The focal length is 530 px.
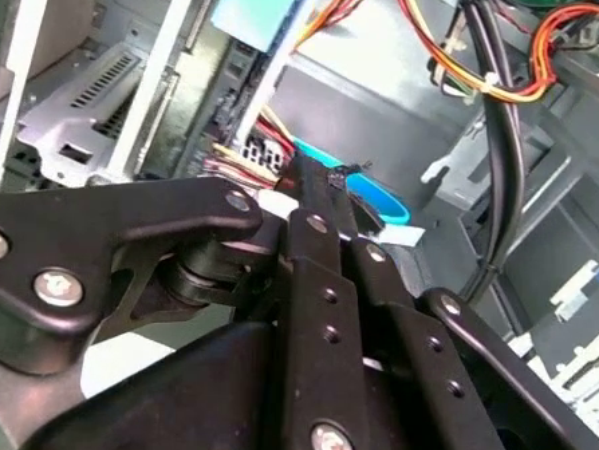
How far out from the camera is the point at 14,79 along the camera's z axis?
6.87 inches

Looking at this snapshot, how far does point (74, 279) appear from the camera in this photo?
72mm

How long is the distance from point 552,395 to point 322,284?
0.172ft

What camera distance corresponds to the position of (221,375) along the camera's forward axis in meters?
0.07

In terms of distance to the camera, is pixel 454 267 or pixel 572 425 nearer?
pixel 572 425

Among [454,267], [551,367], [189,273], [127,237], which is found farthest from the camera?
[454,267]

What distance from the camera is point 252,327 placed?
3.43 inches

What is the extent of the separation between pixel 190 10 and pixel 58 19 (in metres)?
0.10

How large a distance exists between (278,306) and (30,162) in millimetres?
148

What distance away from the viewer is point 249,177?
205 millimetres

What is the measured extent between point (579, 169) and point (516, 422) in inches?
7.21

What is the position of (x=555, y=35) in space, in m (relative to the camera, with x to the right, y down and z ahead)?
(0.141, -0.105, 0.300)

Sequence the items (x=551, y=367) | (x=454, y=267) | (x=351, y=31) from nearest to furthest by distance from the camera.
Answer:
1. (x=551, y=367)
2. (x=454, y=267)
3. (x=351, y=31)

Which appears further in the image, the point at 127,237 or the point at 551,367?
the point at 551,367

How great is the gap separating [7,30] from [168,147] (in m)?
0.07

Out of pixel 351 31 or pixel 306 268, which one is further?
pixel 351 31

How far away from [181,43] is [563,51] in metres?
0.23

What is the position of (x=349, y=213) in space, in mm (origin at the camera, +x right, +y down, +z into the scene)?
(13, -3, 144)

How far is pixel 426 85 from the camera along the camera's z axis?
347 mm

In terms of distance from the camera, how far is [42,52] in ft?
0.78

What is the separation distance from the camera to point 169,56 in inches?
7.23

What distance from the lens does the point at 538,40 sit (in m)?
0.28

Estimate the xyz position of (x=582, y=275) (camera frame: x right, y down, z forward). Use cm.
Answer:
(11.2, 2.0, 21.6)
